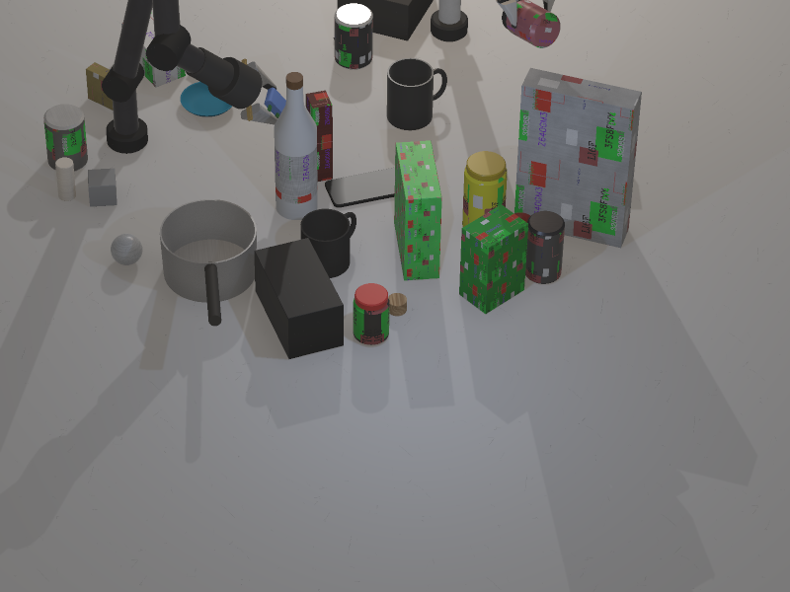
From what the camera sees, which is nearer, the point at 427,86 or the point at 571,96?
the point at 571,96

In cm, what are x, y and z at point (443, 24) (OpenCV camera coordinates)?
(9.5, -53.2, 528.2)

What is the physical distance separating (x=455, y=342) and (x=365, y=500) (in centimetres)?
40.2

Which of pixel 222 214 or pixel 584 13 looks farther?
pixel 584 13

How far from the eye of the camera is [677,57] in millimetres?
5271

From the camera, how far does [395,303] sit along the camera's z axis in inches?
185.58

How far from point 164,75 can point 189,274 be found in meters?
0.613

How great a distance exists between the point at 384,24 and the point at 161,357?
98.5 cm

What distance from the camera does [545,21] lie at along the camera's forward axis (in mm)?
4680

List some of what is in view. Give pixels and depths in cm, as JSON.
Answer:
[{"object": "can", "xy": [354, 36], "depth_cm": 516.9}, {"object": "plug", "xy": [275, 102], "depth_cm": 486.6}]

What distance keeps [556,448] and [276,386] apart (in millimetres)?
490

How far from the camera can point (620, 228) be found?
483.2 cm

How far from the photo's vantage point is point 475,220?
15.336 feet

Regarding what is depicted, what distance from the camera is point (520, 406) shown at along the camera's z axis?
179.90 inches

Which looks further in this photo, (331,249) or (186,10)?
(186,10)

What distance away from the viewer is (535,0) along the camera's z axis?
17.716 feet

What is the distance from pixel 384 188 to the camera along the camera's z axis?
4962mm

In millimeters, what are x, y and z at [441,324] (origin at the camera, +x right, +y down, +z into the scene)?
(82, 49, 4713)
